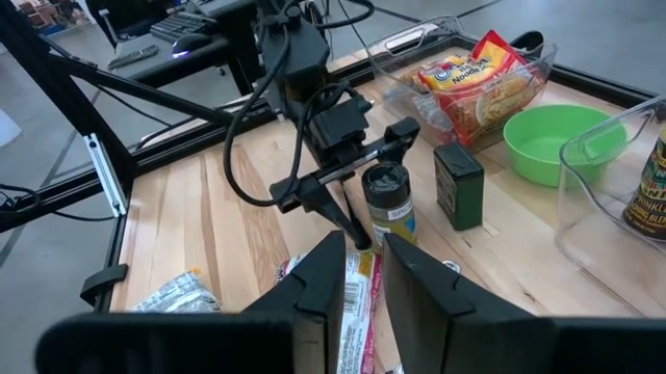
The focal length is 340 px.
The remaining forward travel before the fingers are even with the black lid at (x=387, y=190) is 7.3 in.
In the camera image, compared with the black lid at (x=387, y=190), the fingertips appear lower.
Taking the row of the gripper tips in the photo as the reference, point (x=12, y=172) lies above it.
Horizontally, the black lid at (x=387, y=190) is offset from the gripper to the right.
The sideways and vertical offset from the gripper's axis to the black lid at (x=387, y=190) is 1.5 in right and 2.0 in down.
